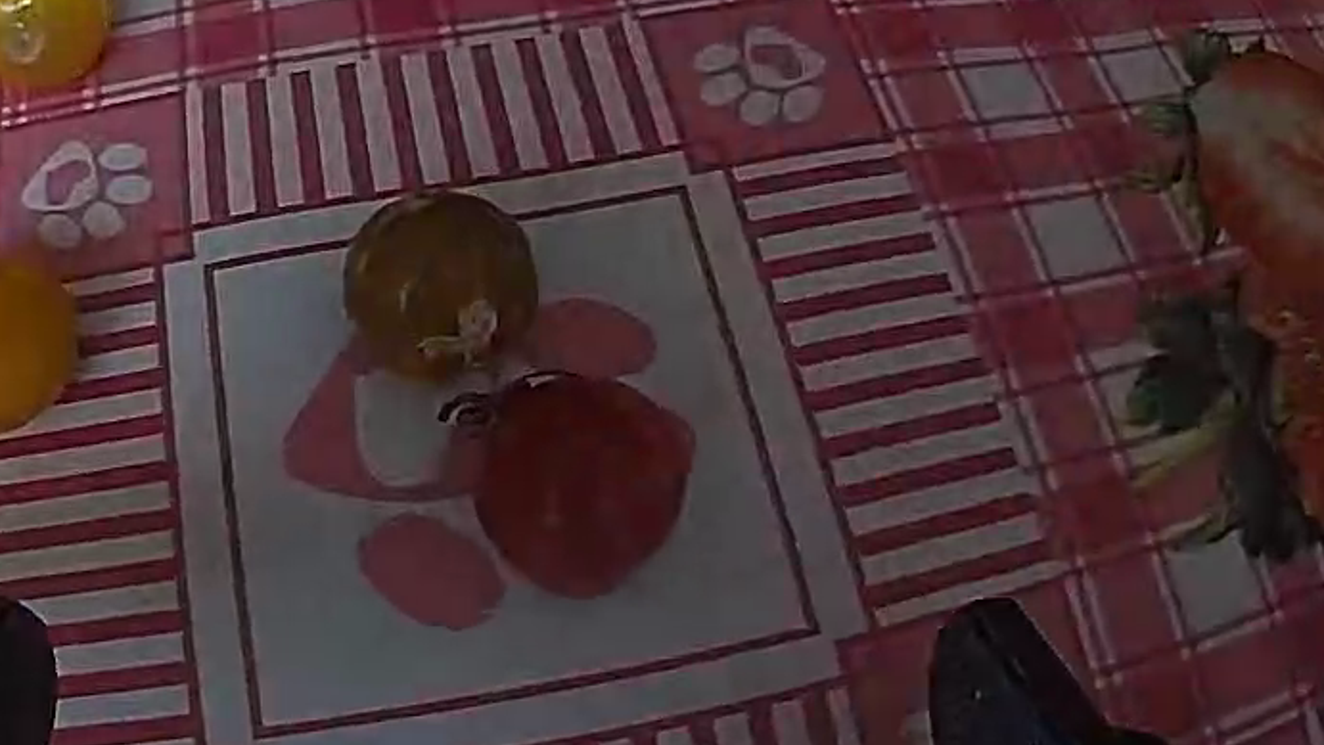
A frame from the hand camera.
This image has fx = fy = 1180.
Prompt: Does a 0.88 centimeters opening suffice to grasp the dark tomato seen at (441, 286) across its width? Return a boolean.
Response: false

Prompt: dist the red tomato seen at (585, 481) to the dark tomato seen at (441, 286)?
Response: roughly 2.7 centimeters

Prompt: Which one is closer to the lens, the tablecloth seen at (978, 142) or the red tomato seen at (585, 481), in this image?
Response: the red tomato

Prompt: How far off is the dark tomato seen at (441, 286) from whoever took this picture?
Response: roughly 13.0 centimeters

